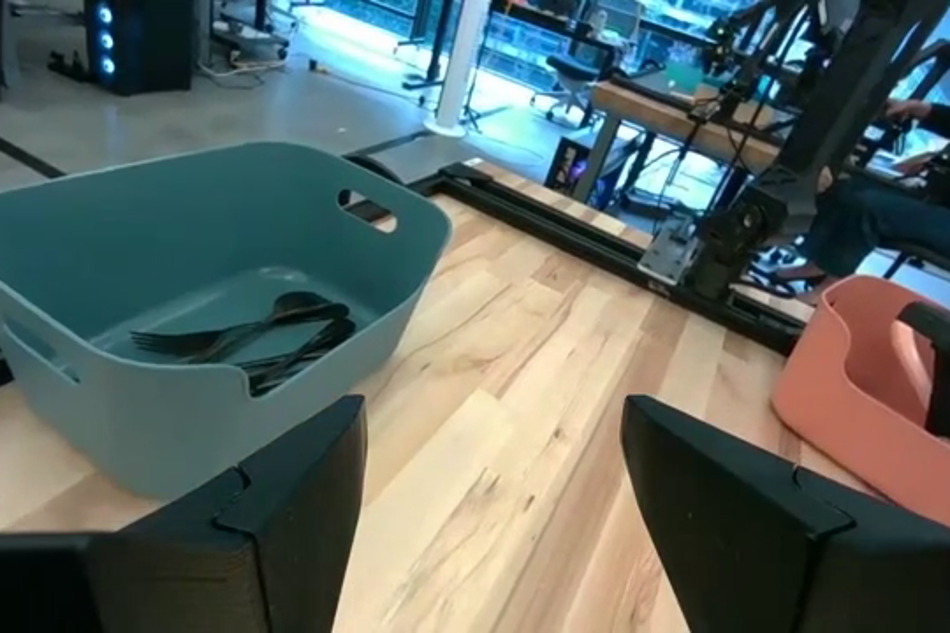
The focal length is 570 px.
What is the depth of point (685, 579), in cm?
8.5
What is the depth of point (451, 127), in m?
3.584
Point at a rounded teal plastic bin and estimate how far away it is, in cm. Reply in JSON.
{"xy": [106, 301], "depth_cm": 38.3}
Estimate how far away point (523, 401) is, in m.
0.463
